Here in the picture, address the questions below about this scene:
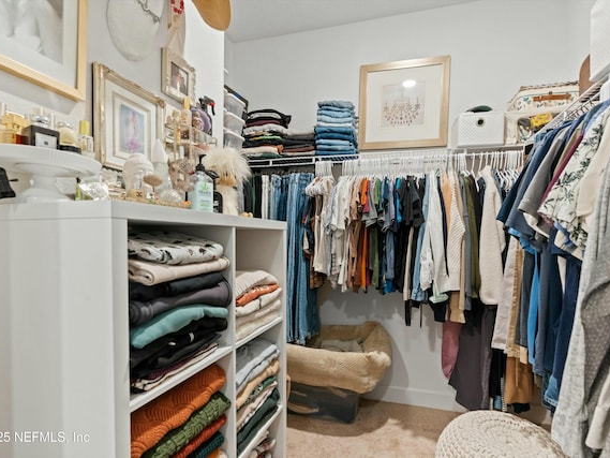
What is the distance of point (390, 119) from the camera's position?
229 cm

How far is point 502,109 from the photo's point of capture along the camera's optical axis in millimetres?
2095

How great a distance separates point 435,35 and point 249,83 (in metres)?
1.40

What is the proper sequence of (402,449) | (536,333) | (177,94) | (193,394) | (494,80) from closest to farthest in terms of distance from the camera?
(193,394) < (536,333) < (177,94) < (402,449) < (494,80)

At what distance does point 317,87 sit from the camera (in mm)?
2467

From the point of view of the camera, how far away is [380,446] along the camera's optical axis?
1.76 m

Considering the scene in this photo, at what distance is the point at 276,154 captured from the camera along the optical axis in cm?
229

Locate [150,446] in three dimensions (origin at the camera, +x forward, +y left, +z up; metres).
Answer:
(0.69, 0.32, -0.45)

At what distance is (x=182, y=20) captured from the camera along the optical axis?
1.33 m

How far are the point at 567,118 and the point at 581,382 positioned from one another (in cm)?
110

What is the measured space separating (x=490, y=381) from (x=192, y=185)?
6.11ft

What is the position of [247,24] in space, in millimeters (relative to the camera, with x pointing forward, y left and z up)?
(2388, 415, 1479)

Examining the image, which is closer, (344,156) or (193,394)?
(193,394)

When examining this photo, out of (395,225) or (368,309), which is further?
(368,309)

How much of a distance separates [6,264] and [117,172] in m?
0.47

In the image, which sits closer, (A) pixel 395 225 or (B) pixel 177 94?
(B) pixel 177 94

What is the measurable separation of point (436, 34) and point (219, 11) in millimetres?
1607

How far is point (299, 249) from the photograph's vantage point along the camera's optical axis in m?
2.13

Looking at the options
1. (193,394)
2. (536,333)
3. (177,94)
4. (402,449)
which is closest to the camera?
(193,394)

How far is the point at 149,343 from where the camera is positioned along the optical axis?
680 mm

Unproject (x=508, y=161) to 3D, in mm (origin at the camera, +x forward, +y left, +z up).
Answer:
(1902, -1202, 397)

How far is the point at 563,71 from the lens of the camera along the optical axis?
1963 mm

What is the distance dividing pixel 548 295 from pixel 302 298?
4.53ft
